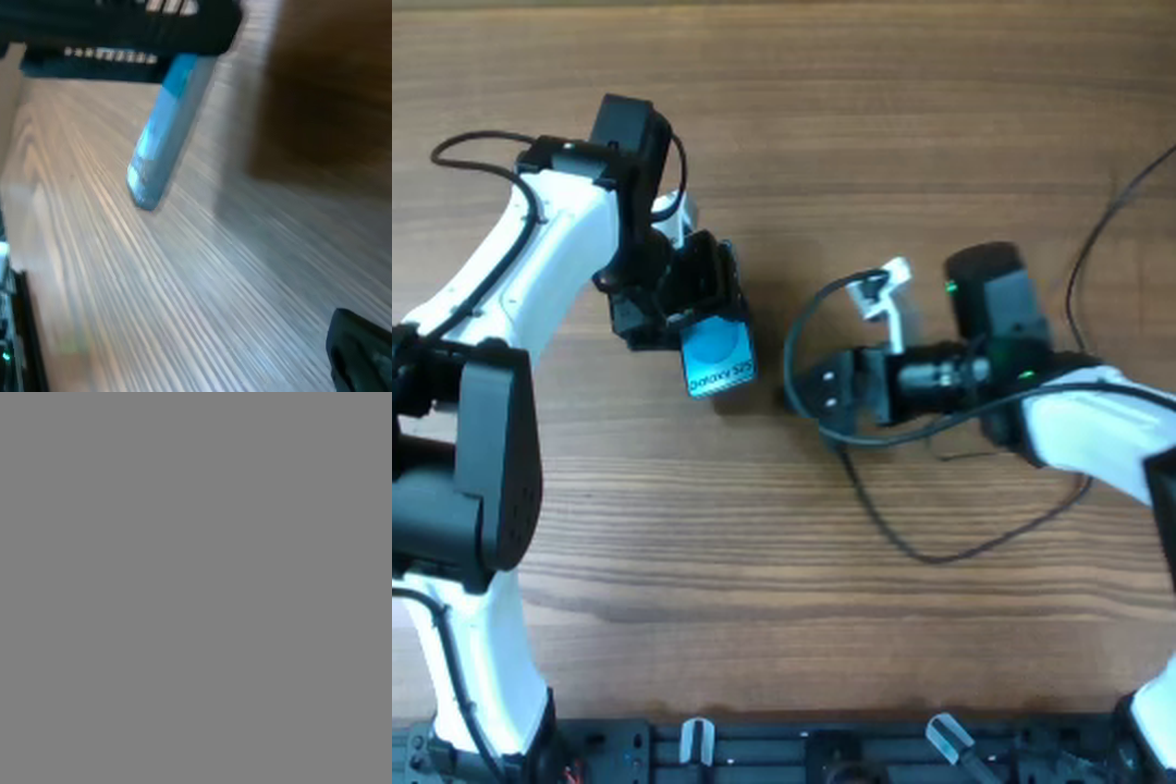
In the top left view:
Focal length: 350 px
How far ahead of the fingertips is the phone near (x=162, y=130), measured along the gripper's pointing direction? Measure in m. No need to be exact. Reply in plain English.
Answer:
The approach depth from the fingertips to the phone near (x=162, y=130) is about 0.04m.
